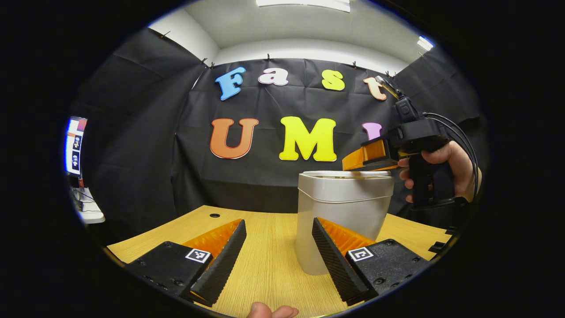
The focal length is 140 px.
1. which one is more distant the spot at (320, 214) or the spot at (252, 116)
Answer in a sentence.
Out of the spot at (320, 214) and the spot at (252, 116), the one further from the camera is the spot at (252, 116).
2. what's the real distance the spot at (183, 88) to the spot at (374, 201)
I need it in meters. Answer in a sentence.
A string stretched from the spot at (183, 88) to the spot at (374, 201) would measure 1.24 m.
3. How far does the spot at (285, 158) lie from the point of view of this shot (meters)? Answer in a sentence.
The distance from the camera to the spot at (285, 158) is 0.78 m.
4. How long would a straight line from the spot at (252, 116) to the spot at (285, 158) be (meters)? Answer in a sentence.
The distance from the spot at (252, 116) to the spot at (285, 158) is 0.36 m.
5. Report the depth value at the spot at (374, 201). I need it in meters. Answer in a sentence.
The spot at (374, 201) is at a depth of 0.21 m.
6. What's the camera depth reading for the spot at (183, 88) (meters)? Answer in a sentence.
Looking through the camera, the spot at (183, 88) is about 0.72 m away.
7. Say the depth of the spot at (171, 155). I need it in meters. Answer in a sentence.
The z-distance from the camera to the spot at (171, 155) is 0.71 m.
